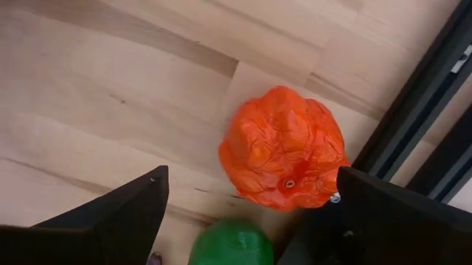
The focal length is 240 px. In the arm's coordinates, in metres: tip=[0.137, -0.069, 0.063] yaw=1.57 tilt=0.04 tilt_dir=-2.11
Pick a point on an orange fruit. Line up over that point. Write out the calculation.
Orange fruit: at (284, 151)
Going straight down, the gripper lands at: (252, 148)
Error right in the image ≈ 0.019 m
Error up in the image ≈ -0.003 m
Image right, in the arm's axes = (cos(yaw), sin(yaw)) = (cos(1.57), sin(1.57)) = (0.001, 1.000)
Image up, in the arm's axes = (-sin(yaw), cos(yaw)) = (-1.000, 0.001)
Move = error right * image right + error up * image up = 0.019 * (0.001, 1.000) + (-0.003) * (-1.000, 0.001) = (0.003, 0.019) m
Goal = tip + move = (0.137, -0.069) + (0.003, 0.019) = (0.140, -0.050) m
Length of the move = sqrt(0.003^2 + 0.019^2) = 0.019 m
Lined up before moving (within 0.02 m)? 0.019 < 0.02, so yes
